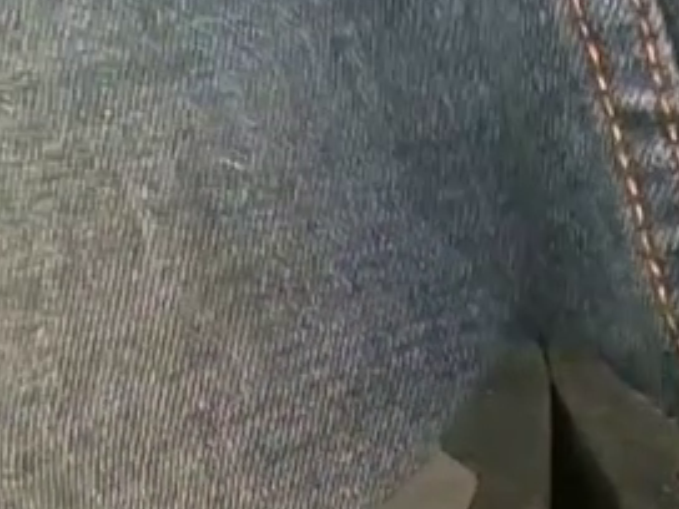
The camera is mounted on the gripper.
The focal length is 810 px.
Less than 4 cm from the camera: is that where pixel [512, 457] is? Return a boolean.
False
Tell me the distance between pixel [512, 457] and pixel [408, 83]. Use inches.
Looks like 2.4 in.
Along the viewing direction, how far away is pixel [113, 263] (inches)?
Its depth is about 4.9 in.
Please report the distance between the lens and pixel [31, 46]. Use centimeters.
Its depth is about 12.6 cm.
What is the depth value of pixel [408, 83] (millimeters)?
About 113 mm.
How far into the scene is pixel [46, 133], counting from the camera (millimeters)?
The camera is 126 mm from pixel [46, 133].
